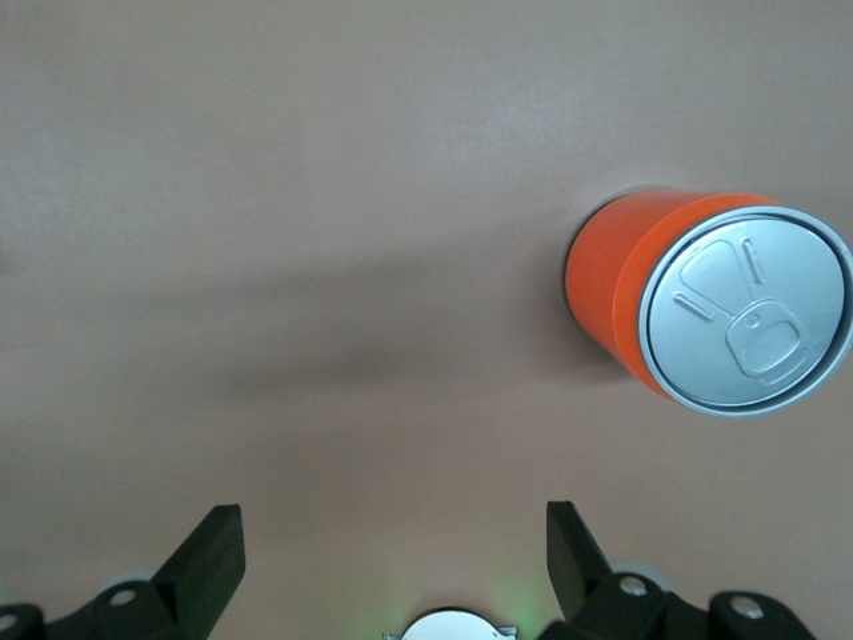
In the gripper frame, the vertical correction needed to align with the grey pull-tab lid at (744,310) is 4cm up.
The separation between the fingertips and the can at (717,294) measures 32cm.
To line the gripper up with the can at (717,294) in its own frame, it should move 23cm right and 6cm up.
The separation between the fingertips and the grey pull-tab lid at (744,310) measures 34cm.
